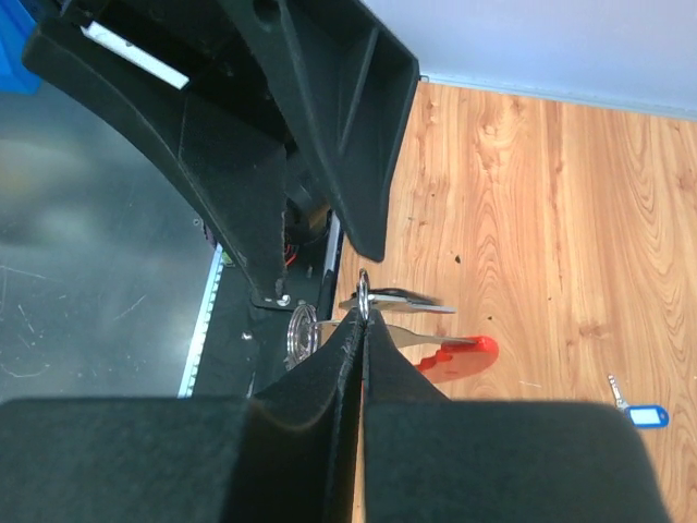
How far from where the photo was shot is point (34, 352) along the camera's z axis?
47.1 cm

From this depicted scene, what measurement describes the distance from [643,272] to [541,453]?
59.0 centimetres

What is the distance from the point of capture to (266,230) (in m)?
0.195

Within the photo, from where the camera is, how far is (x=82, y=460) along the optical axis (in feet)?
0.106

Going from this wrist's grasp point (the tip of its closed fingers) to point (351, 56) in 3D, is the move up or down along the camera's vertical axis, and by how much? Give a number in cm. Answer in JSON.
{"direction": "up", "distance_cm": 9.0}

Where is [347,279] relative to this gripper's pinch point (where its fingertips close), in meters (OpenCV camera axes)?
(-0.005, 0.001, 0.360)

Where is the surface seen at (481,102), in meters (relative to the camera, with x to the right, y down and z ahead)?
(0.179, -0.212, 0.612)

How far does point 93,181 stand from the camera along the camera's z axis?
548 mm

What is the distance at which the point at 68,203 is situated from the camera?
53.6cm

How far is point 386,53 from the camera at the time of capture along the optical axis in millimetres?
168

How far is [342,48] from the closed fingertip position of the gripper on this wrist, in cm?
9.4

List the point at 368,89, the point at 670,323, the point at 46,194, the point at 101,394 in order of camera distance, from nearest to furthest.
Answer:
the point at 368,89
the point at 101,394
the point at 670,323
the point at 46,194

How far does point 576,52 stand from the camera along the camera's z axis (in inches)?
24.08

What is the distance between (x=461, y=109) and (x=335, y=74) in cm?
49.4

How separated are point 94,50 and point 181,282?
1.188 feet

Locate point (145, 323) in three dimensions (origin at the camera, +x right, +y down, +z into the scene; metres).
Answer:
(-0.202, 0.061, 0.484)

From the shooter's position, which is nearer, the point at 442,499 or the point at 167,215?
the point at 442,499

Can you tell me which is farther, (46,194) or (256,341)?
(46,194)

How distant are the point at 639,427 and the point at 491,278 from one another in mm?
209

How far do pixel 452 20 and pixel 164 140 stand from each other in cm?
54.7

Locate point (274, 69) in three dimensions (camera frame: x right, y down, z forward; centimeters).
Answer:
(-2.1, -5.7, 13.9)

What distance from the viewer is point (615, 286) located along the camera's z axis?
0.512 meters

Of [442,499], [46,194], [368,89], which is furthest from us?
[46,194]

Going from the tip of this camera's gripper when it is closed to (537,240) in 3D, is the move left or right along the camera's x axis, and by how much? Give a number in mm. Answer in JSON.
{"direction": "right", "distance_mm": 217}

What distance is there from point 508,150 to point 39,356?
562 millimetres

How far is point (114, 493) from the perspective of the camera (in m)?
0.031
